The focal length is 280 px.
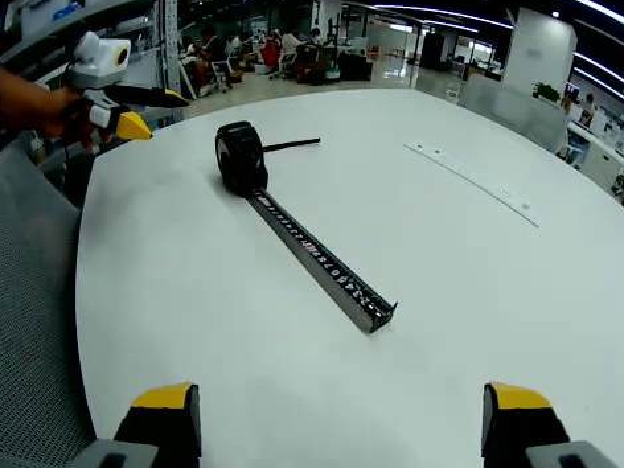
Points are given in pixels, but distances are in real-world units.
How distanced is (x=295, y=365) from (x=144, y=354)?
131 millimetres

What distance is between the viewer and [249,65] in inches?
192.59

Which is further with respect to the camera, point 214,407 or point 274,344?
point 274,344

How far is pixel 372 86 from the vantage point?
13.688ft

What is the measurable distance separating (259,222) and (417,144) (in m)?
0.380

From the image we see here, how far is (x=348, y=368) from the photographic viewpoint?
190 mm

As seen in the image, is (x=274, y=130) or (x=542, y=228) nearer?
(x=542, y=228)

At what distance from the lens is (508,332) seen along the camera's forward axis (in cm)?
20.2

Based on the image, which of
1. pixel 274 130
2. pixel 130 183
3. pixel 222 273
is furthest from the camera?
pixel 274 130

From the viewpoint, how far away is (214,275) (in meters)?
0.258

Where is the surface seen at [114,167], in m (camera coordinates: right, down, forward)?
(-0.418, -0.147, 0.466)

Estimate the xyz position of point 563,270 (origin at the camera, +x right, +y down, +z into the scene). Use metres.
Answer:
(0.338, 0.042, 0.261)

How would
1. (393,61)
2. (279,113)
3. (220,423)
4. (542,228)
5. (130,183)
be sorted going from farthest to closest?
(393,61) → (279,113) → (130,183) → (542,228) → (220,423)

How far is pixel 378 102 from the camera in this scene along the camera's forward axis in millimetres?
784

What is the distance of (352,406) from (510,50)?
18.868 ft

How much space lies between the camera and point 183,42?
3.426 metres

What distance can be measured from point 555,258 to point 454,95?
5199 mm

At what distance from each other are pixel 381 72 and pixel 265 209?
5.818m

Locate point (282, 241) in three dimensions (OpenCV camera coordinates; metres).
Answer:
(-0.032, 0.007, 0.295)

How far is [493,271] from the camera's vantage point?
26.1cm

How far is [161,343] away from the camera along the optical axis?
200 millimetres

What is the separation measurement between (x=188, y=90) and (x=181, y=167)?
407.2cm

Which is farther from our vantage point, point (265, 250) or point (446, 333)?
point (265, 250)
